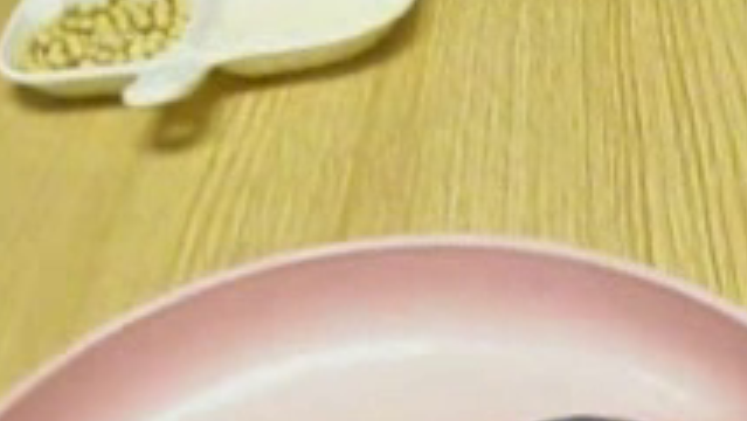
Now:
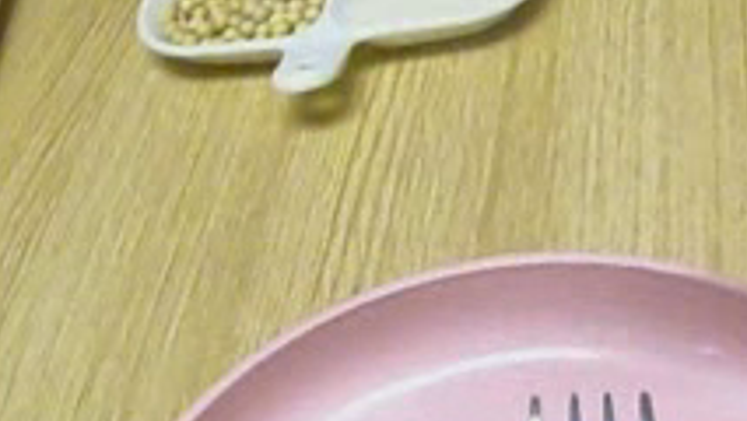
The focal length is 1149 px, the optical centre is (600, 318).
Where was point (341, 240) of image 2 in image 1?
[186, 257]
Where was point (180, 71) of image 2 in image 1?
[33, 103]
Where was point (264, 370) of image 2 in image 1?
[87, 360]
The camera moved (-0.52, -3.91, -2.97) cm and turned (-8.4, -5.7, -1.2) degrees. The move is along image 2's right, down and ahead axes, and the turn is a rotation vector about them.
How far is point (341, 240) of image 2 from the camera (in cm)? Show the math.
Same point in image 1: (186, 257)
Lens distortion: too large to triangulate
Depth by eye ~ 32.5 cm
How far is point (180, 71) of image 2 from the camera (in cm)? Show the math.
Same point in image 1: (33, 103)
Lens distortion: too large to triangulate
Depth by eye ~ 38.7 cm
